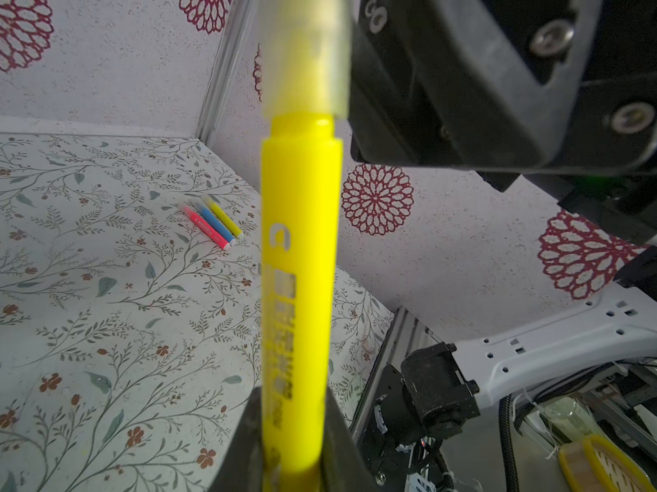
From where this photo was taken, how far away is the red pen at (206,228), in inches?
I'd say 19.8 in.
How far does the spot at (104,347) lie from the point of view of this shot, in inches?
I'd estimate 11.2 in.
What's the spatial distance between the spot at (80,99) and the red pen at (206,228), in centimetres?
About 37.2 cm, straight-line.
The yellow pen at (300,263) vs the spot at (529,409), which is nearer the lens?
The yellow pen at (300,263), I think.
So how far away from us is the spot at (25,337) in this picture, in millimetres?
Estimated at 248 mm.
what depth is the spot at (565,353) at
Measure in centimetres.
About 33.9 cm from the camera.
